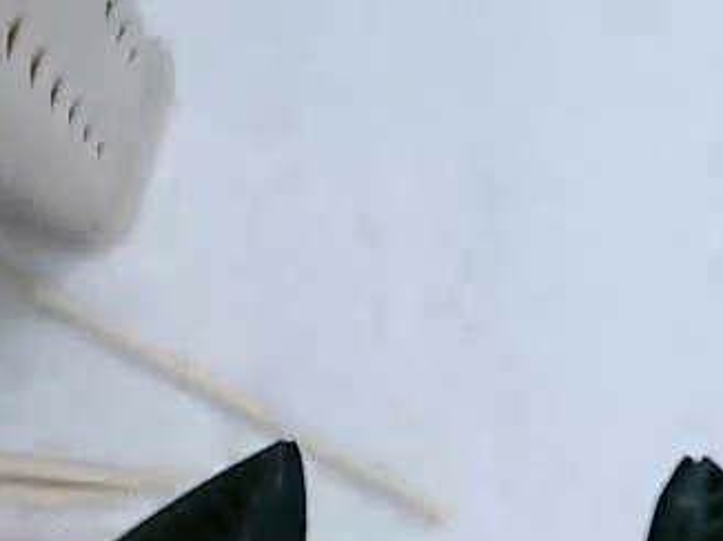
In this picture, how far from the camera is the spot at 666,340 (centimetres)? 32.1 centimetres.
Between the spot at 666,247 and the spot at 477,420, how far is it (centimetres)? 8.4 centimetres.
i need the depth for the spot at 477,420
[centimetres] 31.4 centimetres.
Find which of the spot at 666,247 and the spot at 247,482 lies farther from the camera. The spot at 666,247.
Given 10 centimetres, is the spot at 670,373 nearer the camera than that? Nope.
Depth estimate for the spot at 98,315, please. [centimetres] 31.4 centimetres.
Camera-to-spot at 515,189 range (centimetres)? 32.8 centimetres.
For the log: distance between the spot at 666,340 and the spot at 98,315 (centimetres)? 18.1 centimetres.
